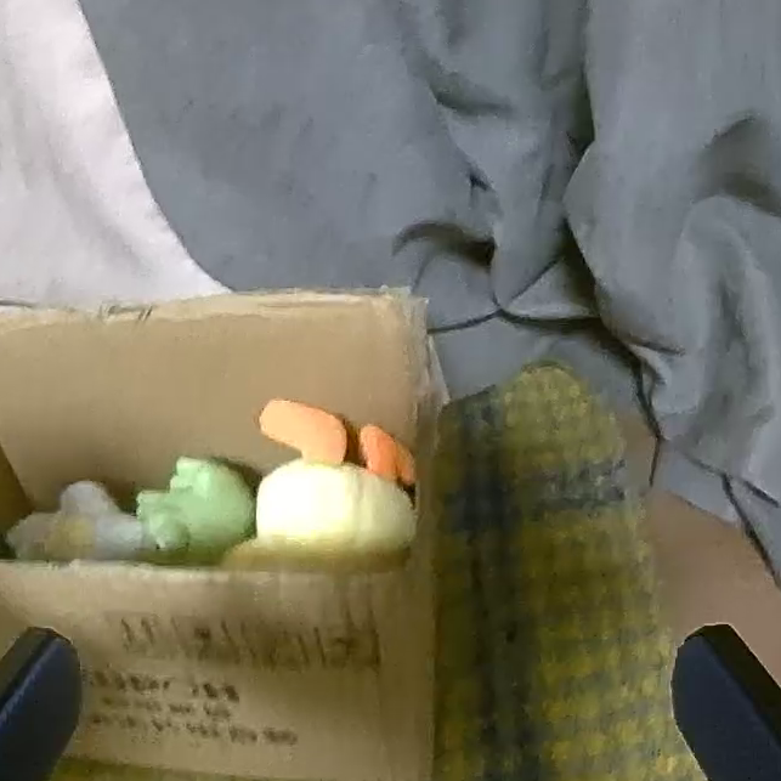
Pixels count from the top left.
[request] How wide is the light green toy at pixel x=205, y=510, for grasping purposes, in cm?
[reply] 4.9
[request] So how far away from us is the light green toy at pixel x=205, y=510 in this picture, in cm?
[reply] 31.2
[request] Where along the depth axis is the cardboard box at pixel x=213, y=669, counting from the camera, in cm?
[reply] 22.5
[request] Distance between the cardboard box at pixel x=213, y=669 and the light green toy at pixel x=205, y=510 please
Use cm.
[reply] 9.9
